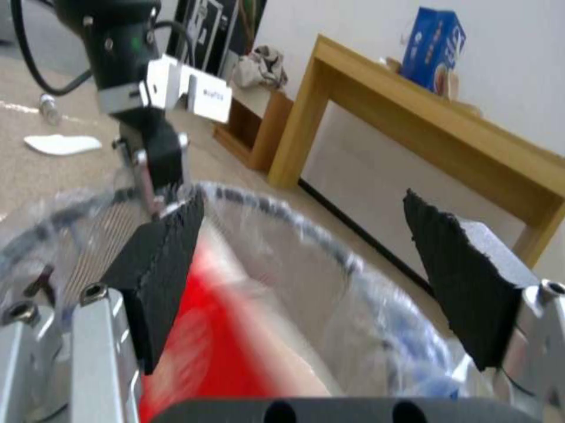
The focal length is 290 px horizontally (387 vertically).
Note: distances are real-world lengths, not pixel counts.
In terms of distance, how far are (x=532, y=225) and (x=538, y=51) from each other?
1.846 feet

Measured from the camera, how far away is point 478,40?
4.338 feet

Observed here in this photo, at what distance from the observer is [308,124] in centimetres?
190.7

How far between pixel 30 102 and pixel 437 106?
156.0 cm

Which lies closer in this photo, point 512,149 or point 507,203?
point 512,149

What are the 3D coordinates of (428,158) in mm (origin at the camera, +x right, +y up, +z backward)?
(694, 190, -1359)

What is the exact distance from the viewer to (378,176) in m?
1.670

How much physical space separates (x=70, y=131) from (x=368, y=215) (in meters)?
1.460

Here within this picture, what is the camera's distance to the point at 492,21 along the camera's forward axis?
1.291 metres

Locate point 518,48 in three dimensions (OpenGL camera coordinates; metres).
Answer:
(1.034, 0.540, -1.254)

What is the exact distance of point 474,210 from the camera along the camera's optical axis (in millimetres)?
1390

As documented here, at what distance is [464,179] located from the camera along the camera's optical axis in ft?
4.262

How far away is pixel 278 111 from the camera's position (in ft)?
6.295

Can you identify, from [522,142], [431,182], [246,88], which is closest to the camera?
[522,142]

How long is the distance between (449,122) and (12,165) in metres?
1.441

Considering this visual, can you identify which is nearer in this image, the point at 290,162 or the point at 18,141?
the point at 18,141

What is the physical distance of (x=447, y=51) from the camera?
118.0 centimetres

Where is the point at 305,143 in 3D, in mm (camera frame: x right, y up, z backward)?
(157, 356, -1974)

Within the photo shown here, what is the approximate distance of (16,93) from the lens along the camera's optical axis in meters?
1.085

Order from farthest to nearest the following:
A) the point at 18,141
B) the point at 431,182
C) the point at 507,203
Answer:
the point at 431,182 → the point at 507,203 → the point at 18,141

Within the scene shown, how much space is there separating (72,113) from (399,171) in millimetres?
1576

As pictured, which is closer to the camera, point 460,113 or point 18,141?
point 18,141

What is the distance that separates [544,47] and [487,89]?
0.215 metres
